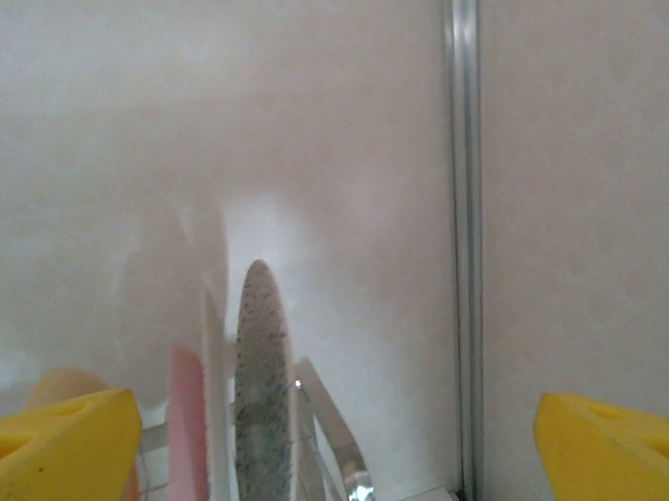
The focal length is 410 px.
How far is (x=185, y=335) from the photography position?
1.745 ft

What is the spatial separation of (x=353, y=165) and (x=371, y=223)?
83 millimetres

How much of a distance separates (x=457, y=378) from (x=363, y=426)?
0.561ft

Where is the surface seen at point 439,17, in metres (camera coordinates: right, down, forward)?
(0.130, -0.294, 0.505)

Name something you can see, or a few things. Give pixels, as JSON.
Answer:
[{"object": "grey speckled plate", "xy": [261, 386]}]

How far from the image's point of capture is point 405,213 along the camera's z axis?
0.568 metres

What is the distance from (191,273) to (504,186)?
40.2 cm

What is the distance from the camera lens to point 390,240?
0.574 m

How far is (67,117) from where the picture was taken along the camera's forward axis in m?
0.423

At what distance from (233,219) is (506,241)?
34.5 centimetres

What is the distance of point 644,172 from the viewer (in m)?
0.332

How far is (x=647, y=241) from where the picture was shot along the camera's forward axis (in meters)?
0.340

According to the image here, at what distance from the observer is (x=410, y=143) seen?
21.31 inches

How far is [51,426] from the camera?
7.2cm

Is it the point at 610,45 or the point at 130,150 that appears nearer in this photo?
the point at 610,45

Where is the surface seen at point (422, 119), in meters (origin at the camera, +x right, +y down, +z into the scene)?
(0.116, -0.176, 0.536)

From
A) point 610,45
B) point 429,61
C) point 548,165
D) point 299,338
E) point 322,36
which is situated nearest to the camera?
point 610,45

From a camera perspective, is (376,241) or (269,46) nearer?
(269,46)
